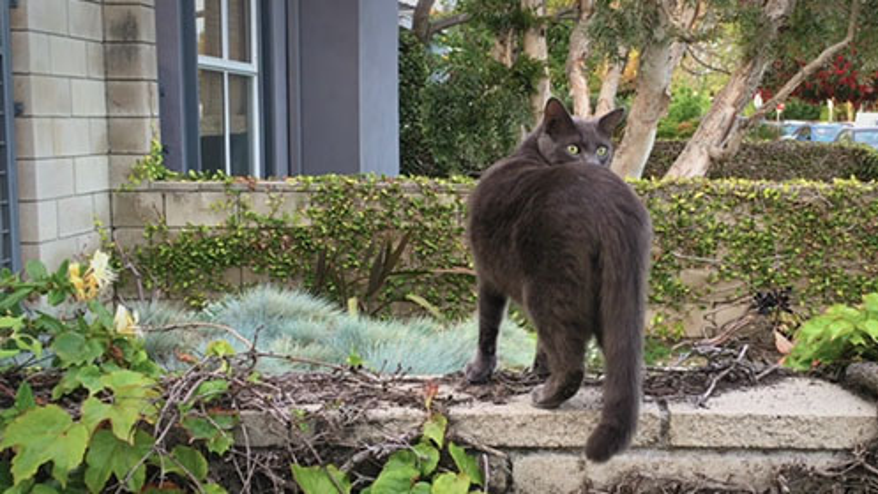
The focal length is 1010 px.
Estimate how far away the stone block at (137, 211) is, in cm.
671.5
